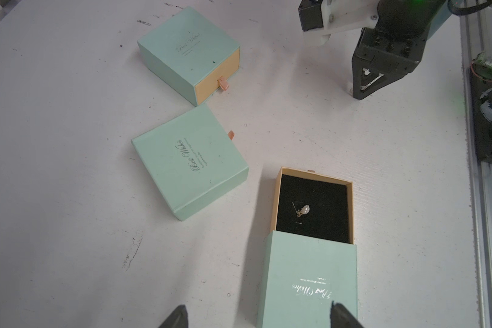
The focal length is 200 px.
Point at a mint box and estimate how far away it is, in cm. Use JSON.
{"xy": [189, 52], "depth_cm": 24.7}
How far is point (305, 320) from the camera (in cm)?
18.5
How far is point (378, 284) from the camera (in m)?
0.235
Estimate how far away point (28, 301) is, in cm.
18.9
